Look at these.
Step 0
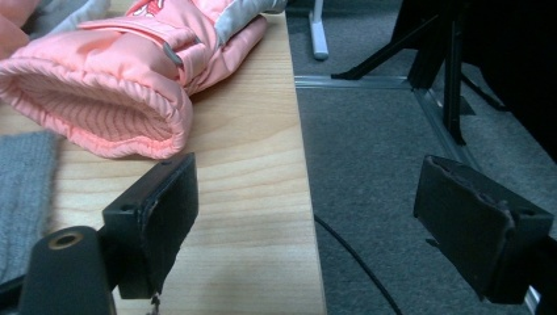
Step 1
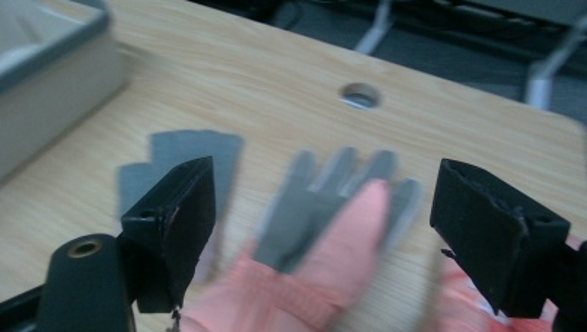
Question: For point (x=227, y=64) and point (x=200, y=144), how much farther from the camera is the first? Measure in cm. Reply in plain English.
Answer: Approximately 9.3 centimeters.

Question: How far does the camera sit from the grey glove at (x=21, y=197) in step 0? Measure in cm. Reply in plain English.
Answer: Estimated at 12.7 centimeters.

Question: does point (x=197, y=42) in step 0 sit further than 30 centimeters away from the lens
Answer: no

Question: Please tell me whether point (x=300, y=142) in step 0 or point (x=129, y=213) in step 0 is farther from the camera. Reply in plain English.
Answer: Farther: point (x=300, y=142) in step 0

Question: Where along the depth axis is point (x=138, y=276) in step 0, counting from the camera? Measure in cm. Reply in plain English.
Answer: 6.4 centimeters, roughly.

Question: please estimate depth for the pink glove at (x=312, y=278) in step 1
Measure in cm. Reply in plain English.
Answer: About 20.9 centimeters.

